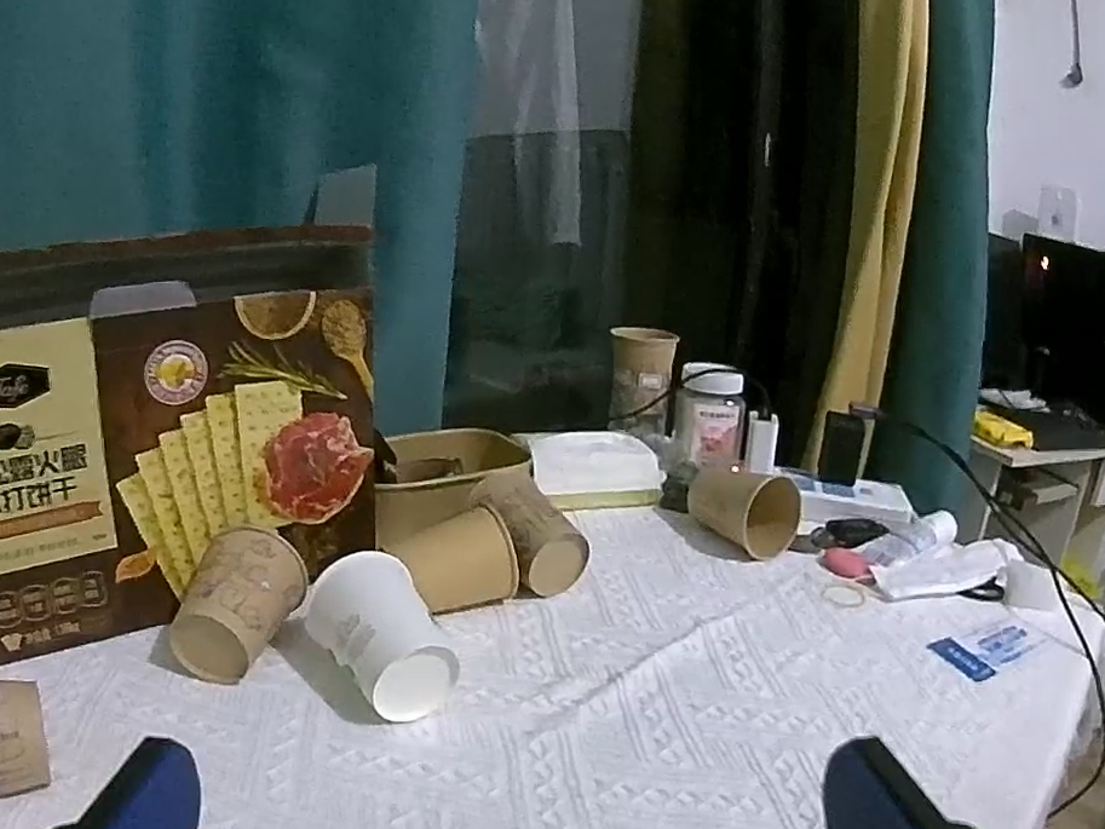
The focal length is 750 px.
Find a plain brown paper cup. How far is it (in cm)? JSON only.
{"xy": [459, 562], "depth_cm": 49.3}
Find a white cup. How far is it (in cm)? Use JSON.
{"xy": [366, 611], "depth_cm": 40.3}
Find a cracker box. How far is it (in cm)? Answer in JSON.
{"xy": [82, 431], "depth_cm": 39.9}
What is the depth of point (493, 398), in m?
1.50
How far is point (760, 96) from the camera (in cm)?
105.3
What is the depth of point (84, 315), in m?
0.38
